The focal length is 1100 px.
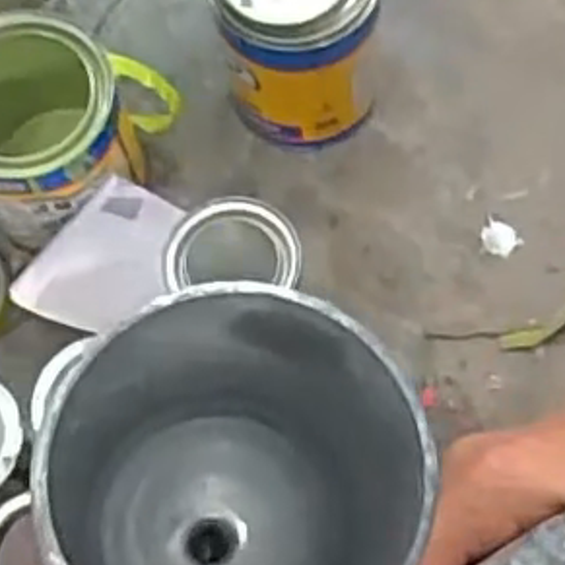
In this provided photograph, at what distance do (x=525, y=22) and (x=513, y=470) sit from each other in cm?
52.9

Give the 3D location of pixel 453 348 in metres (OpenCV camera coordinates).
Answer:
(0.110, 0.043, 0.708)

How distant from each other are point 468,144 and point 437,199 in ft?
0.157

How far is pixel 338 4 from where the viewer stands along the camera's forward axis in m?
0.631

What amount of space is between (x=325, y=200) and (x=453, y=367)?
0.146 m

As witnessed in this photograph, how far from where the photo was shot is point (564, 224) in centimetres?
73.2

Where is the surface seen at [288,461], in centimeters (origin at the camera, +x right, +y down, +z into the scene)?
(0.2, 5.0, 30.9)

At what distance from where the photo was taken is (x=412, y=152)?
0.765 m

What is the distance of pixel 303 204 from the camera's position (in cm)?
75.3

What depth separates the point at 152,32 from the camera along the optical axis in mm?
806

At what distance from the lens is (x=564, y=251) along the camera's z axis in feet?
2.382

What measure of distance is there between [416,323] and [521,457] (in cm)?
37.5

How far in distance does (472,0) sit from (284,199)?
208 millimetres

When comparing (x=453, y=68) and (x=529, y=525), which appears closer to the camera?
(x=529, y=525)

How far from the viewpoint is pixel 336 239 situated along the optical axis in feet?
2.423

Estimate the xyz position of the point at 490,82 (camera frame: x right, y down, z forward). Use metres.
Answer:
(0.148, -0.143, 0.779)

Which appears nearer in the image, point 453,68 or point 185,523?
point 185,523

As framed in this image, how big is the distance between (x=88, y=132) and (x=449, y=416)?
0.280 m

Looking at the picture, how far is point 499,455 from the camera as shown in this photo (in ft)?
1.123

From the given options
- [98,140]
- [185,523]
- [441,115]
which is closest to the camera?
[185,523]

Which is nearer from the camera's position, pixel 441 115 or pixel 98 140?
pixel 98 140

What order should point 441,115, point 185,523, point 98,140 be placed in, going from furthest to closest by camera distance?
point 441,115, point 98,140, point 185,523

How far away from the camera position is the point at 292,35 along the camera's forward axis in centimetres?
63.3
